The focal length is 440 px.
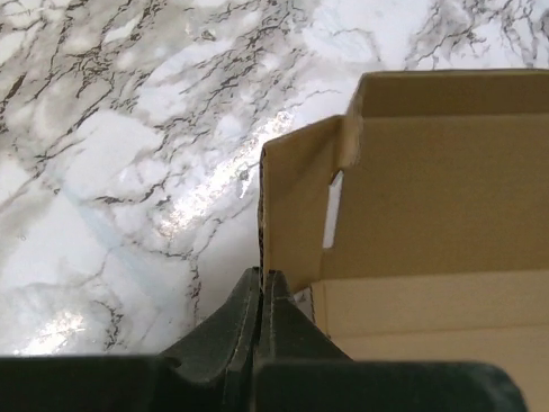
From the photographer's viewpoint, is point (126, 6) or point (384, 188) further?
point (126, 6)

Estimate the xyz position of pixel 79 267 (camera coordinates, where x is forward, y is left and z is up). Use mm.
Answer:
(170, 75, -24)

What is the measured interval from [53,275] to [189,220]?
56 millimetres

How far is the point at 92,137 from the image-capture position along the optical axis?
18.4 cm

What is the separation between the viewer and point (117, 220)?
0.585 ft

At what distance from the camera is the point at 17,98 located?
17.9 cm

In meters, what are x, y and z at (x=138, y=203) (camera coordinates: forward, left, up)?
(0.182, 0.056, 0.001)

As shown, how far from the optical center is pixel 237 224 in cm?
19.2

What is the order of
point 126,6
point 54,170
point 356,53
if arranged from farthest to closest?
point 356,53 → point 126,6 → point 54,170

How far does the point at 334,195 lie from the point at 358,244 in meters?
0.03

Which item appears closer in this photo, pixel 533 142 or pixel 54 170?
pixel 533 142

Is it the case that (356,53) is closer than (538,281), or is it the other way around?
(538,281)

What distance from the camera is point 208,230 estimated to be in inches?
7.40

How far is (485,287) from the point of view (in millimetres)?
187

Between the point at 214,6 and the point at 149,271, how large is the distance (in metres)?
0.13

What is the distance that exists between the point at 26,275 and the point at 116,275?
0.104ft

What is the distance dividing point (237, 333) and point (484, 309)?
137 mm

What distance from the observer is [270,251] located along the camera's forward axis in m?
0.15

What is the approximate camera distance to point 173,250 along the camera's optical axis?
0.18 m

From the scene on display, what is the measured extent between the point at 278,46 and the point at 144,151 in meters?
0.09

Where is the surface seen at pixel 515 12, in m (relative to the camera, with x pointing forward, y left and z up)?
(0.281, -0.155, 0.123)

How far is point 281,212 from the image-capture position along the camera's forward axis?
14.5 cm

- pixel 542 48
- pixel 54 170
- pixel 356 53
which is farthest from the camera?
pixel 542 48
